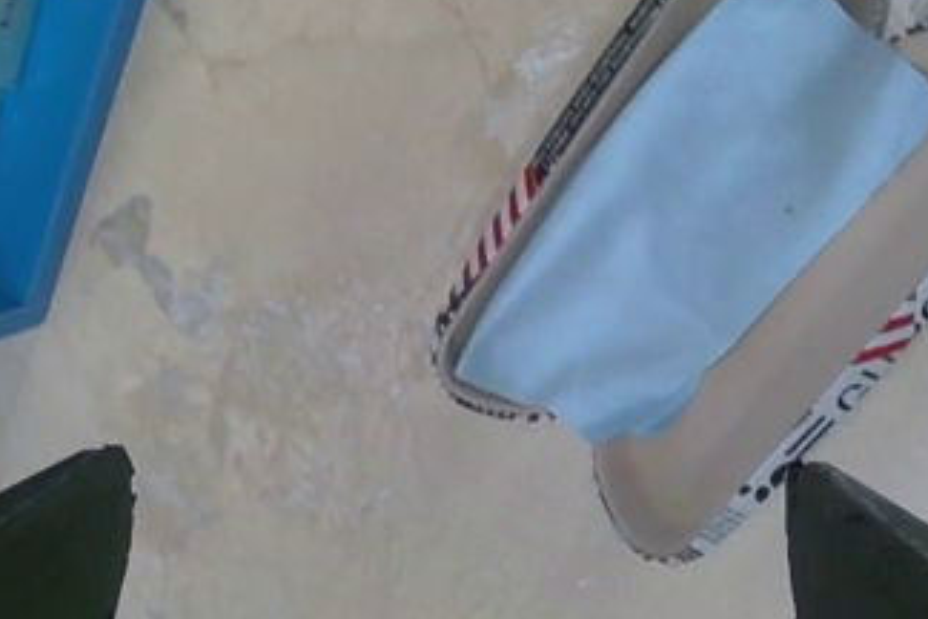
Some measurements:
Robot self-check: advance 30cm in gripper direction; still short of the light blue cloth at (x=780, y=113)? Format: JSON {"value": false}
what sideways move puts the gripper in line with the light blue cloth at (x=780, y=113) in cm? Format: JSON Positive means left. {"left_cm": -7.6}
